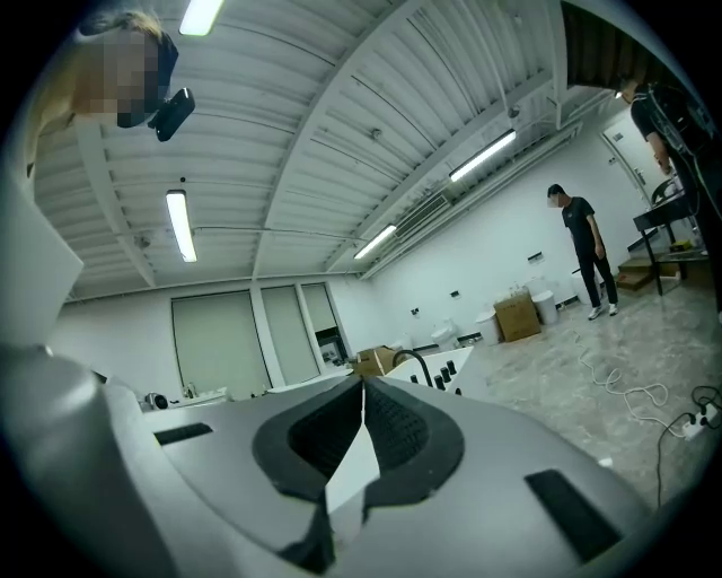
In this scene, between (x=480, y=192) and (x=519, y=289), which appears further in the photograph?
(x=480, y=192)

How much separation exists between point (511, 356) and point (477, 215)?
9.100 feet

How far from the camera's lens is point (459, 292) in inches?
137.23

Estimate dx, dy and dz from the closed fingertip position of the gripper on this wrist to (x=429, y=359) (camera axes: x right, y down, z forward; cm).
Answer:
(65.7, 63.9, 144.9)

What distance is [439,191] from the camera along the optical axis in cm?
258.2

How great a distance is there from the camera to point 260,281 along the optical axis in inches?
131.83

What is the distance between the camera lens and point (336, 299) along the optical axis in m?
4.371

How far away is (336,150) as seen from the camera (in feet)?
5.251

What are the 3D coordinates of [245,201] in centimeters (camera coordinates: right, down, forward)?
(-147.1, -109.9, 172.9)

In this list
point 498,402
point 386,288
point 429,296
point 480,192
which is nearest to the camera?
point 498,402

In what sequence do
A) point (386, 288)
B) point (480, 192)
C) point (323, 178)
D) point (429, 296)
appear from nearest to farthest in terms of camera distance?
1. point (323, 178)
2. point (480, 192)
3. point (429, 296)
4. point (386, 288)

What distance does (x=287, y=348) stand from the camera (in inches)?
129.83

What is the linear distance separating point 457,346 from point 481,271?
1.617m

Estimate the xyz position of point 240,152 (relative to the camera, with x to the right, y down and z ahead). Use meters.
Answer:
(-1.200, -1.339, 1.177)

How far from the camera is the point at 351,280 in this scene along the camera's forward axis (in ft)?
16.262

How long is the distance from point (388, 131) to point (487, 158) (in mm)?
2149

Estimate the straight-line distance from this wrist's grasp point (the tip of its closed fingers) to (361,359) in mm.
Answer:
3369

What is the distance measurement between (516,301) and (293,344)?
4141 mm

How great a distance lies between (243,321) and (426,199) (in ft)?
13.787

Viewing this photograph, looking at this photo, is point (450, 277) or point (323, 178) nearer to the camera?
point (323, 178)

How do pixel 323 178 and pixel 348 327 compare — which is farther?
pixel 348 327

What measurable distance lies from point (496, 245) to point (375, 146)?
2872 mm

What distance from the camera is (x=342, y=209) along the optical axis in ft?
8.609

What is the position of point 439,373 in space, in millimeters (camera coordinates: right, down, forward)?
(707, 778, 1419)

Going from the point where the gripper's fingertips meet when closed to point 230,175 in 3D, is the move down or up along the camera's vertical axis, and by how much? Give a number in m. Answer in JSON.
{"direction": "up", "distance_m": 1.272}

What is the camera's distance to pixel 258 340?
299.0cm

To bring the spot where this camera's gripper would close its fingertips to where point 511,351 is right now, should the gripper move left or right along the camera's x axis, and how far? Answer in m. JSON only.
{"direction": "right", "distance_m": 2.056}
